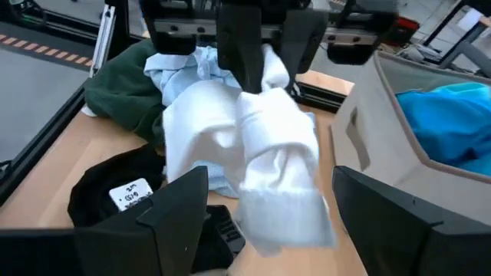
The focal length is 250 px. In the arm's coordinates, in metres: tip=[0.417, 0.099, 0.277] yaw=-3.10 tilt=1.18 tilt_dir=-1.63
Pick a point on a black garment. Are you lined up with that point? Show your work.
Black garment: at (136, 164)
Where the gripper would land if lowered straight down: (266, 182)
Error right in the picture ≈ -0.112 m
Error up in the picture ≈ 0.161 m
Picture right, in the arm's axes = (cos(yaw), sin(yaw)) = (cos(-3.10), sin(-3.10)) = (-0.999, -0.042)
Picture up, in the arm's axes = (-sin(yaw), cos(yaw)) = (0.042, -0.999)
Move = error right × picture right + error up × picture up = -0.112 × (-0.999, -0.042) + 0.161 × (0.042, -0.999) = (0.119, -0.156) m
Goal = tip + move = (0.417, 0.099) + (0.119, -0.156) = (0.536, -0.057) m
Distance to move = √(0.119² + (-0.156)²) = 0.196 m
Lined up (within 0.02 m)? 0.196 ≥ 0.02, so no
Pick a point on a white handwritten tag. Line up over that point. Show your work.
White handwritten tag: at (126, 195)
Where the gripper would land if lowered straight down: (266, 182)
Error right in the picture ≈ -0.109 m
Error up in the picture ≈ 0.109 m (measured in the arm's xy plane; from this camera angle, the point appears below the landing spot)
Picture right, in the arm's axes = (cos(yaw), sin(yaw)) = (cos(-3.10), sin(-3.10)) = (-0.999, -0.042)
Picture up, in the arm's axes = (-sin(yaw), cos(yaw)) = (0.042, -0.999)
Move = error right × picture right + error up × picture up = -0.109 × (-0.999, -0.042) + 0.109 × (0.042, -0.999) = (0.113, -0.104) m
Goal = tip + move = (0.417, 0.099) + (0.113, -0.104) = (0.530, -0.005) m
Distance to move = √(0.113² + (-0.104)²) = 0.154 m
Lined up already (within 0.02 m)? 0.154 ≥ 0.02, so no
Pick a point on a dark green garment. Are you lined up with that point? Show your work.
Dark green garment: at (123, 96)
Where the gripper would land if lowered straight down: (266, 182)
Error right in the picture ≈ -0.167 m
Error up in the picture ≈ 0.274 m
Picture right, in the arm's axes = (cos(yaw), sin(yaw)) = (cos(-3.10), sin(-3.10)) = (-0.999, -0.042)
Picture up, in the arm's axes = (-sin(yaw), cos(yaw)) = (0.042, -0.999)
Move = error right × picture right + error up × picture up = -0.167 × (-0.999, -0.042) + 0.274 × (0.042, -0.999) = (0.178, -0.267) m
Goal = tip + move = (0.417, 0.099) + (0.178, -0.267) = (0.595, -0.168) m
Distance to move = √(0.178² + (-0.267)²) = 0.321 m
Lined up (within 0.02 m)? 0.321 ≥ 0.02, so no
